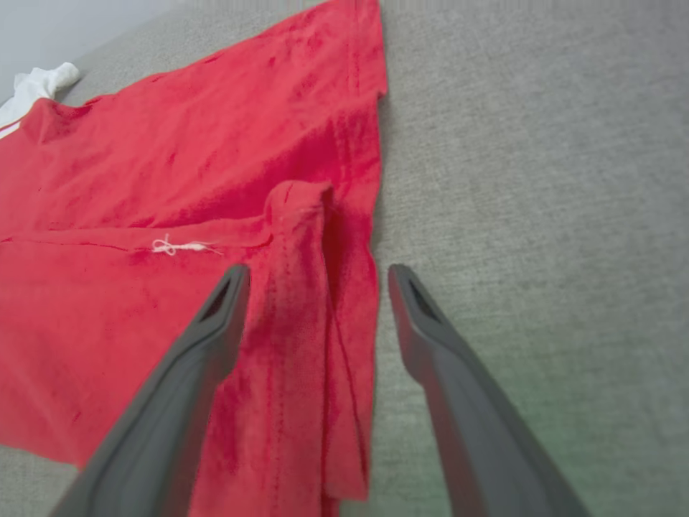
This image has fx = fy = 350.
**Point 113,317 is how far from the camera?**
5.7 inches.

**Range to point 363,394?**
4.4 inches.

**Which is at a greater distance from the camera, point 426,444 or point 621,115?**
Point 621,115.

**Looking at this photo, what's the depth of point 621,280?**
4.3 inches.

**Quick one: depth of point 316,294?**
4.9 inches.

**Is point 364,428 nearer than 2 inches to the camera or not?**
No.

